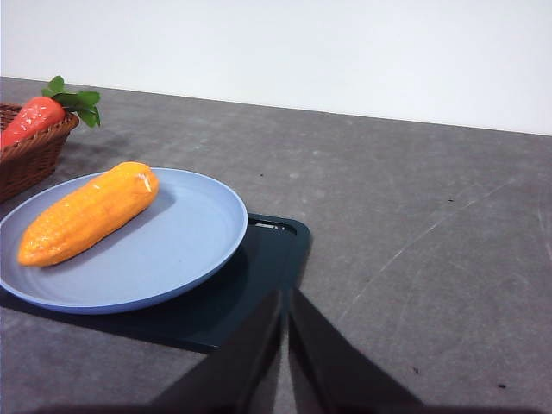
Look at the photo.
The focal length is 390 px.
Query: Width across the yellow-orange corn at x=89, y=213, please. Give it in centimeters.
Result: 4.5 cm.
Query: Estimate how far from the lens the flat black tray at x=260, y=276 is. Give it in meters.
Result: 0.320 m.
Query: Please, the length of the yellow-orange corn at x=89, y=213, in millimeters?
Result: 133 mm.
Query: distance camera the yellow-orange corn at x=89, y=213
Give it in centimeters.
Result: 31.3 cm.
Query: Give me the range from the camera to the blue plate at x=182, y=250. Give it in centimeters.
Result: 33.7 cm.
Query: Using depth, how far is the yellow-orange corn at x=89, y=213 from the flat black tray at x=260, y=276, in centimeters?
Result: 14.6 cm.
